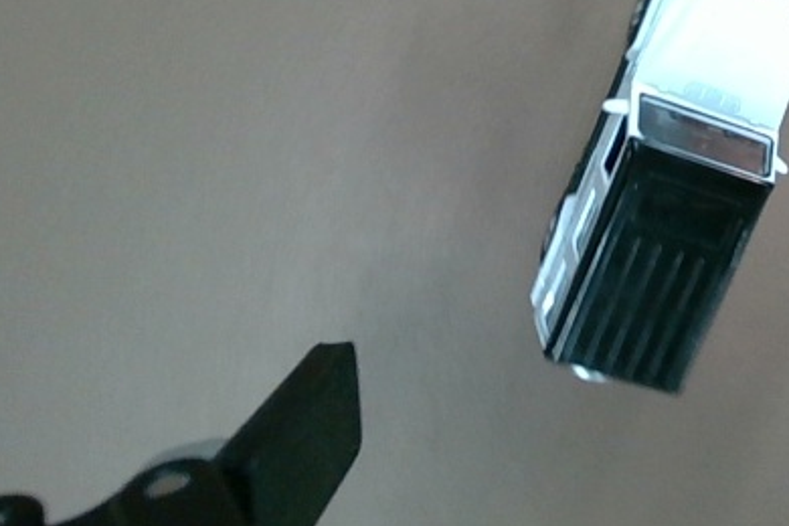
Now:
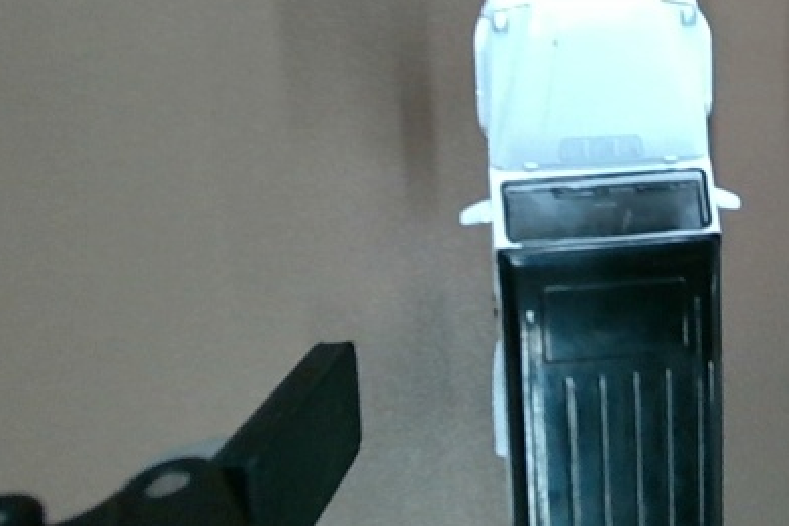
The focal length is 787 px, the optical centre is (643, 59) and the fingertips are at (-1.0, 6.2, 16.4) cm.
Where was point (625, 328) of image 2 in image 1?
[688, 220]
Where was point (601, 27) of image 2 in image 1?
[748, 15]
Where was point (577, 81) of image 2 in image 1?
[717, 45]
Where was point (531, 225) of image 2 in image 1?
[651, 128]
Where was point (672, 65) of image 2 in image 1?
[780, 60]
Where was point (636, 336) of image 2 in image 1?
[693, 228]
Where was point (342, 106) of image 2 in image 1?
out of view
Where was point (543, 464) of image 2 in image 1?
[598, 281]
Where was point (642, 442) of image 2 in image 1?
[665, 296]
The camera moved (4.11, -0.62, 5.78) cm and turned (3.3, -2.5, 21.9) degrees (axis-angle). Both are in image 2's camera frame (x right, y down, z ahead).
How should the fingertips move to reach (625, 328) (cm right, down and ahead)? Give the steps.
Same point in image 1: (688, 220)
Lens distortion: small
Without the rotation = (688, 220) rotated by (-3.3, 2.5, -21.9) degrees = (789, 232)
Disparity in x = 789 - 625 = 164 px
Pixels from centre = 789 - 643 = 146 px
Depth = (focal length × move right - pixels from centre × move ahead) / disparity = (787 × 4.11 - 146 × 5.78) / 164 = (3234.57 - 843.88) / 164 = 2390.69 / 164 = 14.6 cm
Right of the camera = (x - centre x) × depth / focal length = (625 - 643) × 14.6 / 787 = -0.3 cm
Down from the camera = (y - centre y) × depth / focal length = (328 - 59) × 14.6 / 787 = 5.0 cm
From the fingertips = (right, down, depth) - fingertips = (-0.3, 5.0, 14.6) - (-1.0, 6.2, 16.4) = (0.7, -1.2, -1.8) cm
Between the fingers? maybe
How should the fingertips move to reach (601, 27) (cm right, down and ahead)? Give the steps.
Same point in image 1: (748, 15)
Lens distortion: small
Without the rotation = (748, 15) rotated by (-3.3, 2.5, -21.9) degrees = (766, 17)
Disparity in x = 766 - 601 = 165 px
Pixels from centre = 766 - 643 = 123 px
Depth = (focal length × move right - pixels from centre × move ahead) / disparity = (787 × 4.11 - 123 × 5.78) / 165 = (3234.57 - 710.94) / 165 = 2523.63 / 165 = 15.3 cm
Right of the camera = (x - centre x) × depth / focal length = (601 - 643) × 15.3 / 787 = -0.8 cm
Down from the camera = (y - centre y) × depth / focal length = (27 - 59) × 15.3 / 787 = -0.6 cm
From the fingertips = (right, down, depth) - fingertips = (-0.8, -0.6, 15.3) - (-1.0, 6.2, 16.4) = (0.2, -6.8, -1.1) cm
Between the fingers? no
